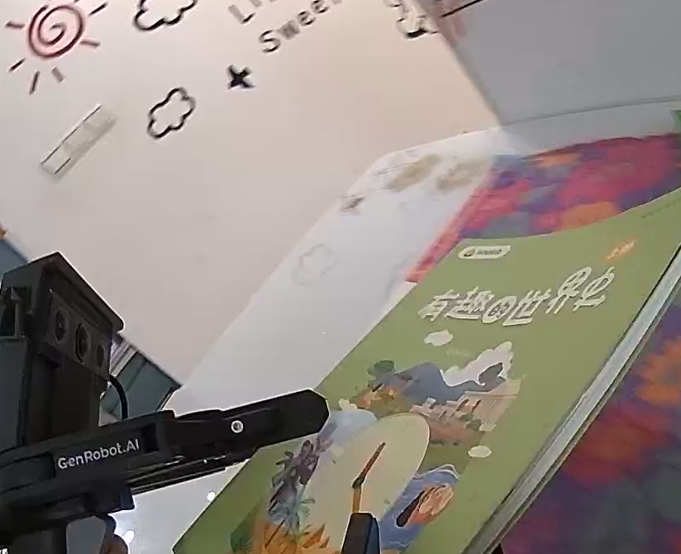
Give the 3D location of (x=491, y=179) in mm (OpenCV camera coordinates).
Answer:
(150, -105, 504)

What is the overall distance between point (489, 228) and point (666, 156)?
0.550 ft

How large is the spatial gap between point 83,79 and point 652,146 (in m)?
1.569

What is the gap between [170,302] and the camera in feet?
5.139

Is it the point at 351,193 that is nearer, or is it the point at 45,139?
the point at 351,193

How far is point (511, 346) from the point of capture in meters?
0.130

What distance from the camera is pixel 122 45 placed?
56.92 inches

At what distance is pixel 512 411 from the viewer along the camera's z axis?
0.106 metres

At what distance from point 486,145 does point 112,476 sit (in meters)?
0.589

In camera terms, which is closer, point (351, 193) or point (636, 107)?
point (636, 107)

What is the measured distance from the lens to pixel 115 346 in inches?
62.73

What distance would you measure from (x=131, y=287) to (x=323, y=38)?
1129 millimetres

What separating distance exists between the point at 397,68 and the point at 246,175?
803mm

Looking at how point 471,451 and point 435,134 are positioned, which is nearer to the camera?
point 471,451

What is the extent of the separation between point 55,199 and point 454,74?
66.02 inches

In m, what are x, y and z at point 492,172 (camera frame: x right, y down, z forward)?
(0.155, -0.115, 0.516)

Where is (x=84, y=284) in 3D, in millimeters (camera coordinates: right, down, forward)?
(-138, -3, 253)

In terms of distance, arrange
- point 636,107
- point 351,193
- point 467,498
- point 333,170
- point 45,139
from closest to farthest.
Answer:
1. point 467,498
2. point 636,107
3. point 351,193
4. point 45,139
5. point 333,170

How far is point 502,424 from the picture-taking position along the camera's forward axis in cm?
10.5

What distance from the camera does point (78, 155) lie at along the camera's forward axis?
4.601 feet

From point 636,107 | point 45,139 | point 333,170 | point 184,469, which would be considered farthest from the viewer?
point 333,170

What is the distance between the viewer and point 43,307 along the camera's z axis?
20.7 cm

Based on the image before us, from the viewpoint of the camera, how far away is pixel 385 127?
6.381 ft
